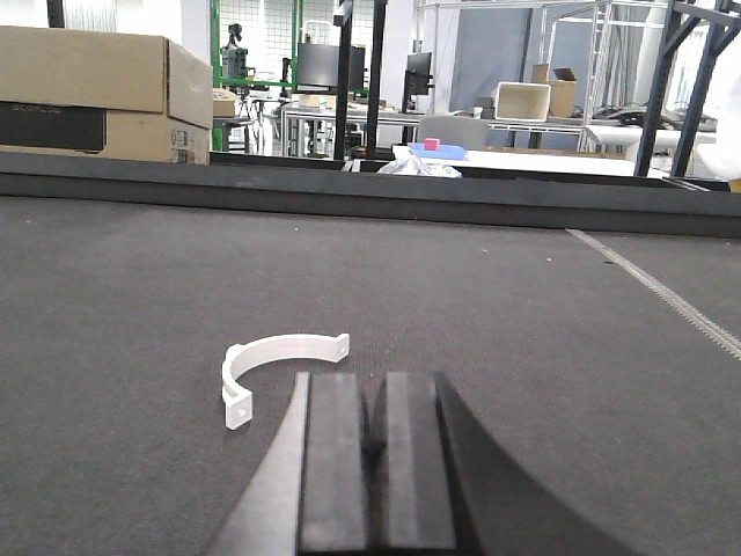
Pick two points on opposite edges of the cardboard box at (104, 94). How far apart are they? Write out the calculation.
Real span: about 21.9 cm
Endpoints: (100, 155), (108, 34)
Span in the image = sqrt((108 - 100)^2 + (155 - 34)^2) = 121 px
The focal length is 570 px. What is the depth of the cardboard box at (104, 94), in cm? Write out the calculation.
Depth = focal length * real span / span in the image = 570 * 21.9 / 121 = 103.2 cm
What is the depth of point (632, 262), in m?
0.867
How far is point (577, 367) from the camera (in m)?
0.531
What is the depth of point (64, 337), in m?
0.541
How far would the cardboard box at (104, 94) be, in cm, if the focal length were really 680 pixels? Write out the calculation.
Depth = focal length * real span / span in the image = 680 * 21.9 / 121 = 123.1 cm
